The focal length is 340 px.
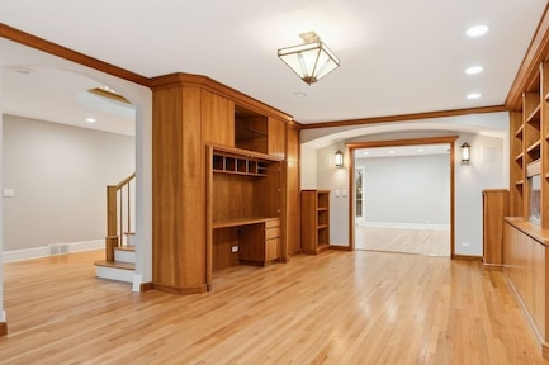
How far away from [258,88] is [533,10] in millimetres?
3195

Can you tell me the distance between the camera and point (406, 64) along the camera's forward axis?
145 inches

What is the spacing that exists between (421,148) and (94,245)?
29.7 ft

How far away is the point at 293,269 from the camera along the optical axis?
5490 mm

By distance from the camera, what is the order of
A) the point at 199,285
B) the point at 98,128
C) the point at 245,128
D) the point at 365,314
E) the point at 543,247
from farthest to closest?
1. the point at 98,128
2. the point at 245,128
3. the point at 199,285
4. the point at 365,314
5. the point at 543,247

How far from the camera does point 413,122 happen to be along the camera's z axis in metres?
5.86

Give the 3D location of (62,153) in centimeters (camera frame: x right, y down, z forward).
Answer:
(-425, -55, 769)

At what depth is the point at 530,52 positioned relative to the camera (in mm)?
3122

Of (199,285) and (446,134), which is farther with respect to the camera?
(446,134)

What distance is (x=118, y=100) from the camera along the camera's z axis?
6042 millimetres

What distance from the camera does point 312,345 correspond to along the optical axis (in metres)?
2.61

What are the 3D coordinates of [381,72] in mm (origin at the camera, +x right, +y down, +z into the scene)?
(1288, -1294, 3985)

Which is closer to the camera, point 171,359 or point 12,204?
point 171,359

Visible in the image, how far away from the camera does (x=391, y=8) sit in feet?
8.65

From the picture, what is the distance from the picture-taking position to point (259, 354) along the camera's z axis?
2.52 meters

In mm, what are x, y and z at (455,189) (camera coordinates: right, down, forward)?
(3426, 133, 5978)

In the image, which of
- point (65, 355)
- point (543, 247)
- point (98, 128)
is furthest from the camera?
point (98, 128)

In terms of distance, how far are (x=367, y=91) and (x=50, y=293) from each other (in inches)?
190

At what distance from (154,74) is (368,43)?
2568 millimetres

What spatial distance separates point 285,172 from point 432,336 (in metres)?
4.03

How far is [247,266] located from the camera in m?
5.80

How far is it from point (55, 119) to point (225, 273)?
4773 millimetres

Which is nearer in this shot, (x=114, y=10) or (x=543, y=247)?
(x=543, y=247)
